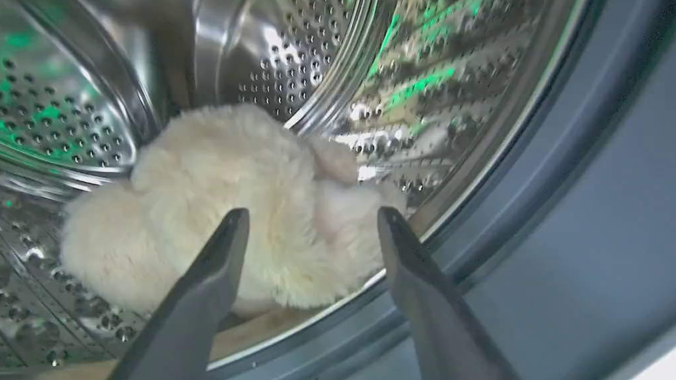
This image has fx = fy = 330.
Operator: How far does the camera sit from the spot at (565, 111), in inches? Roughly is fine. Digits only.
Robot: 6
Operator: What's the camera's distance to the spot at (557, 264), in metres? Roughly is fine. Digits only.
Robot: 0.13
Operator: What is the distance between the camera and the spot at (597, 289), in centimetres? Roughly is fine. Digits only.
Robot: 12
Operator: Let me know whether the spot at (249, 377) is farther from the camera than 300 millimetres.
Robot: No.
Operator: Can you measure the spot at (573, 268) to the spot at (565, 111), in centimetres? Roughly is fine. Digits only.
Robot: 7
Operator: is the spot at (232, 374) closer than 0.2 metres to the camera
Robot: Yes.
